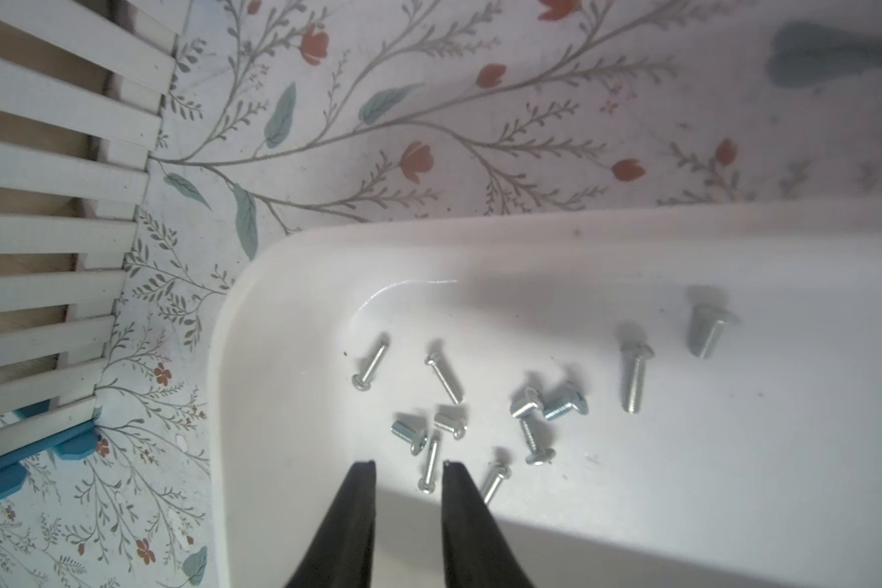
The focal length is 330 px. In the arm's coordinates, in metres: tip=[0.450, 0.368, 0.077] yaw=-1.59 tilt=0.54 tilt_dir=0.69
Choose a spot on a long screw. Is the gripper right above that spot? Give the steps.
Long screw: pixel (362, 378)
Going straight down, the gripper lands at: (456, 407)
Error right in the image ~ -0.044 m
Error up in the image ~ 0.008 m
Image right, in the arm's axes = (cos(yaw), sin(yaw)) = (cos(-1.59), sin(-1.59)) = (-0.019, -1.000)
Image up, in the arm's axes = (-sin(yaw), cos(yaw)) = (1.000, -0.019)
Move = error right * image right + error up * image up = -0.044 * (-0.019, -1.000) + 0.008 * (1.000, -0.019) = (0.009, 0.044) m
Goal = tip + move = (0.450, 0.368) + (0.009, 0.044) = (0.459, 0.412) m
Distance to move = sqrt(0.009**2 + 0.044**2) = 0.045 m
Lined up (within 0.02 m)? 0.045 >= 0.02, so no
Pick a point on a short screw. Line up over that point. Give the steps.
Short screw: pixel (435, 359)
Going straight down, the gripper lands at: (456, 407)
Error right in the image ~ -0.008 m
Error up in the image ~ 0.020 m
Image right, in the arm's axes = (cos(yaw), sin(yaw)) = (cos(-1.59), sin(-1.59)) = (-0.019, -1.000)
Image up, in the arm's axes = (-sin(yaw), cos(yaw)) = (1.000, -0.019)
Move = error right * image right + error up * image up = -0.008 * (-0.019, -1.000) + 0.020 * (1.000, -0.019) = (0.020, 0.008) m
Goal = tip + move = (0.450, 0.368) + (0.020, 0.008) = (0.470, 0.376) m
Distance to move = sqrt(0.020**2 + 0.008**2) = 0.022 m
Lined up before the move (within 0.02 m)? 0.022 >= 0.02, so no
